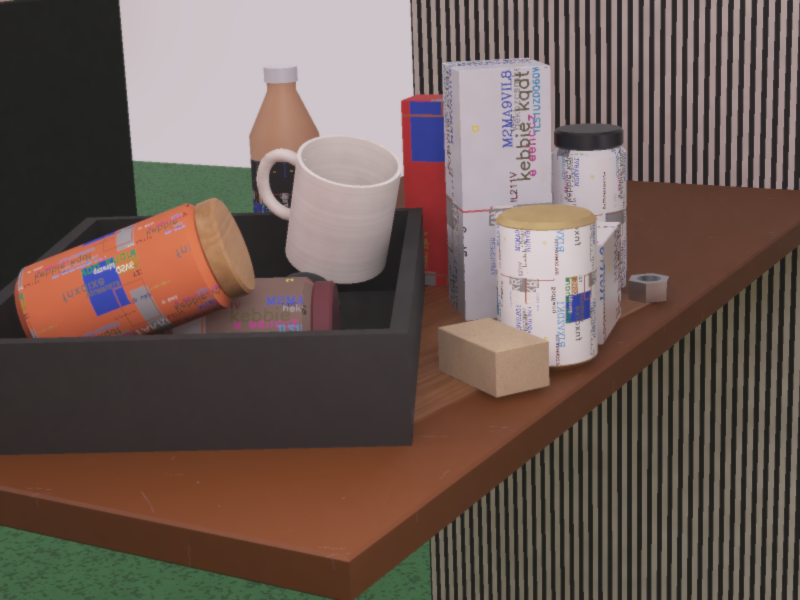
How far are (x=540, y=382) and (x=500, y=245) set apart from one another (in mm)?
107

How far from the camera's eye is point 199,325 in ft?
3.370

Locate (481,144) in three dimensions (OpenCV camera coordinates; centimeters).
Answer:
(6.5, -12.4, 119.2)

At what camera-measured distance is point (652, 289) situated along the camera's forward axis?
1259 millimetres

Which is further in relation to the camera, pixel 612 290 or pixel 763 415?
pixel 763 415

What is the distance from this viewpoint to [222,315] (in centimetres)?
102.8

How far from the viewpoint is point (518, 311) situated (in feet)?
3.555

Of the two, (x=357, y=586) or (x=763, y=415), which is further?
(x=763, y=415)

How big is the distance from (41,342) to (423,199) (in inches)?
18.28

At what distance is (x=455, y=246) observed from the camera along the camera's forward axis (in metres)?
1.245

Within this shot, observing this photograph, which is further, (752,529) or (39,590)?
(39,590)

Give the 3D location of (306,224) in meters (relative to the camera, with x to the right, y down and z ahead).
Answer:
(-0.073, -0.059, 1.171)

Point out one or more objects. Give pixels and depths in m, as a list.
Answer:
- box [493, 357]: 1.029 m
- nut [649, 288]: 1.258 m

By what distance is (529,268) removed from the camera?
3.512 feet

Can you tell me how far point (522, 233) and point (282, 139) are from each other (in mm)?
330

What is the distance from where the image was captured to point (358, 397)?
3.122ft

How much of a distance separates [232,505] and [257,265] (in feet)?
1.587

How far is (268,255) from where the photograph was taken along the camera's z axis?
4.364 feet
